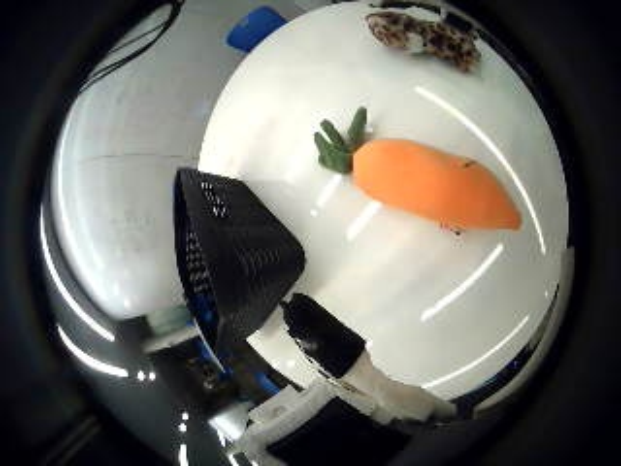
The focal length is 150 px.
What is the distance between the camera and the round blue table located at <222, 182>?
I don't see any round blue table in this image.
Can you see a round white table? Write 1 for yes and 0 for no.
1
